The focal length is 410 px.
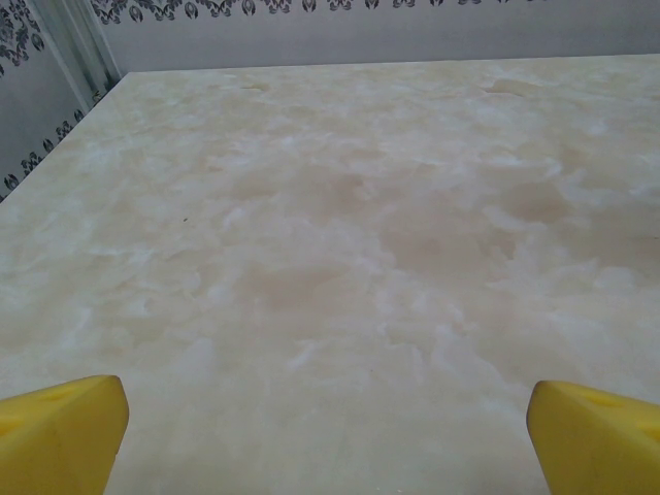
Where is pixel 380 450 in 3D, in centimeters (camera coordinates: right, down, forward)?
(2.1, 7.4, 15.1)

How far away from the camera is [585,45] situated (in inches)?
15.14

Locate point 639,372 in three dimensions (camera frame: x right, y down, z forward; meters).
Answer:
(0.128, 0.049, 0.162)

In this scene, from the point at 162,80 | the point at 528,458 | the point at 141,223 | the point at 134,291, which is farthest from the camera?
the point at 162,80

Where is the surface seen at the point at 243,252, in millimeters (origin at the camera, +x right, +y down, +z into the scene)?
(-44, 1, 227)

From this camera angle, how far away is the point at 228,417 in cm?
16.4

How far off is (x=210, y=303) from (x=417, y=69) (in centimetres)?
28.6

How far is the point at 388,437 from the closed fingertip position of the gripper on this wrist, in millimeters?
74

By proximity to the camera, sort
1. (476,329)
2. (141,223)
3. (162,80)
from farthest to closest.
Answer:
(162,80), (141,223), (476,329)

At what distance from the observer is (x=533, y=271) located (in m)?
0.20

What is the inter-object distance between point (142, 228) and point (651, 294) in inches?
10.72

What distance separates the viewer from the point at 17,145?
373 millimetres

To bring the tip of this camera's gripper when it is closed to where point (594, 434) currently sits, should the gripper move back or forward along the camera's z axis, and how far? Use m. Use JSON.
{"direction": "back", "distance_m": 0.021}

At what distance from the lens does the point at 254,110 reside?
0.34 metres

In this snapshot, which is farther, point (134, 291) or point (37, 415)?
point (134, 291)

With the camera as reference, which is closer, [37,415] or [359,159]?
[37,415]

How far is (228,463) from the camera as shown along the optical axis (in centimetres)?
15.2

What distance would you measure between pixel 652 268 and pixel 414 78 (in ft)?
0.78

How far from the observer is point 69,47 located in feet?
1.36

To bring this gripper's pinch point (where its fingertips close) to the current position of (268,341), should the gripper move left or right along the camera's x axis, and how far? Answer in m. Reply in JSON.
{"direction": "left", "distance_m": 0.026}

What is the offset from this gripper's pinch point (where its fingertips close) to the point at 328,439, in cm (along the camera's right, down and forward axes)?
(0.1, 3.8, 6.1)

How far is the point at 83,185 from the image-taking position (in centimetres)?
28.6

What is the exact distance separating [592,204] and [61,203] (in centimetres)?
33.5

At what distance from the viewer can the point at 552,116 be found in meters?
0.30

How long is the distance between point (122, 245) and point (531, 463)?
0.23 meters

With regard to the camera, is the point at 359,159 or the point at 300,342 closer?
the point at 300,342

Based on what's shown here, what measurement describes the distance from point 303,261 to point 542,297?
0.12m
